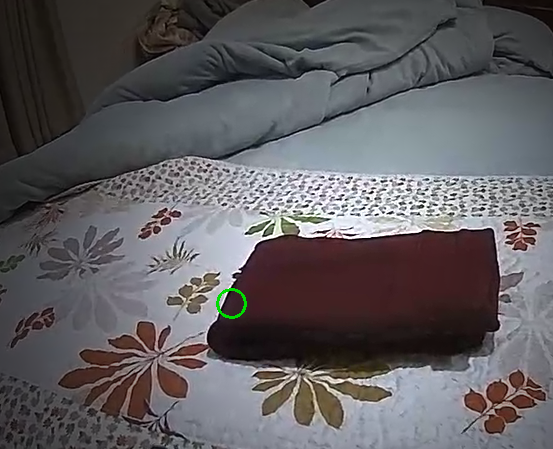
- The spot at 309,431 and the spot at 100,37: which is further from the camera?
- The spot at 100,37.
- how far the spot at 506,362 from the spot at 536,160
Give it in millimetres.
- Around 591 millimeters.
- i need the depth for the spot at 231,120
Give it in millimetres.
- Around 1147 millimeters.
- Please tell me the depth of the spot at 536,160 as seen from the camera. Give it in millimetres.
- Around 909 millimeters.
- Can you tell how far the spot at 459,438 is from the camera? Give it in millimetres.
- Around 399 millimeters.
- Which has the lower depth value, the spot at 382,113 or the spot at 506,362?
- The spot at 506,362.
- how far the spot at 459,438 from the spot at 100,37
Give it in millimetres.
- Around 2093 millimeters.
